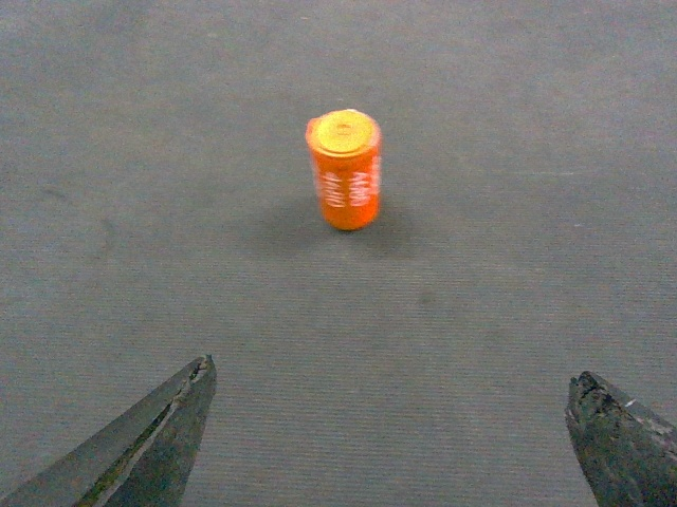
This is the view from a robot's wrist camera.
Prompt: how far is the orange cap in front of gripper along the direction its pointing
Round it. Write numbers in words.
Response: Seventeen centimetres.

Prompt: is it lined up with the orange cap within 3 centimetres or not
Reply YES or NO.
Response: YES.

